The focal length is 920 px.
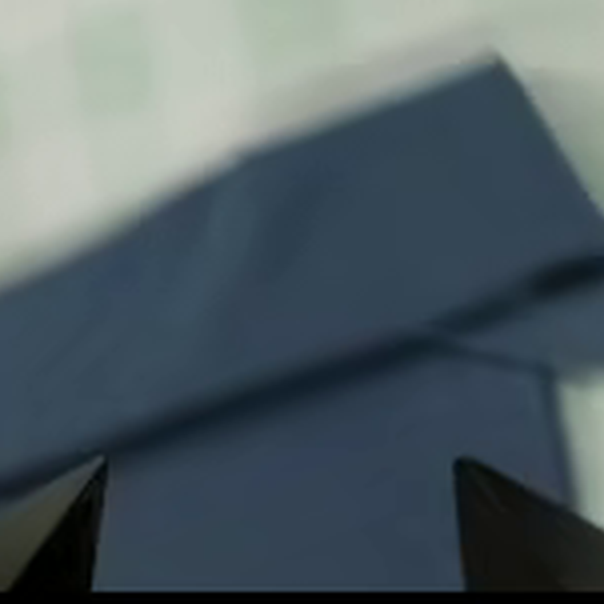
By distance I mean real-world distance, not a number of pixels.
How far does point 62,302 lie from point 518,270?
18.9cm

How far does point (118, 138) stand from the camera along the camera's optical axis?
13.98 inches

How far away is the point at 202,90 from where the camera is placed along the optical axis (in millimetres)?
330

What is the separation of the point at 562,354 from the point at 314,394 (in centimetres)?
8.4

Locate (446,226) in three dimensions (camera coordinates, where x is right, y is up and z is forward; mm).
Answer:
(43, 23, 277)

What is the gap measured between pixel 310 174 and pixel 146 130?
80 millimetres

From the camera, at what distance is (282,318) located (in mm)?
310

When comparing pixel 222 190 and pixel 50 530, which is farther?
pixel 222 190

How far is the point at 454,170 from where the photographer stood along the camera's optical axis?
275 mm

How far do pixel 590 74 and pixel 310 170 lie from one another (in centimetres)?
9.1

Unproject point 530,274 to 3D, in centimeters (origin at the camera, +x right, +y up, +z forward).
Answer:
(6.6, 0.8, 26.8)

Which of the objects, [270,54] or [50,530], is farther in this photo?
[270,54]

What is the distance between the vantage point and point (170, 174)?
1.131ft

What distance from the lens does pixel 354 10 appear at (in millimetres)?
293

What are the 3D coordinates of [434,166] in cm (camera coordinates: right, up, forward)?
(4.0, 4.1, 27.8)

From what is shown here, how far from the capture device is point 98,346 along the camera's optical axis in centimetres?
35.8

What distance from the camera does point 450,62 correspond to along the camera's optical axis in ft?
0.917

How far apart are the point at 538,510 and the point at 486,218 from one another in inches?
4.80

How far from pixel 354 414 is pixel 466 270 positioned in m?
0.068

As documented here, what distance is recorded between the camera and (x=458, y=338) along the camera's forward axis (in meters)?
0.285
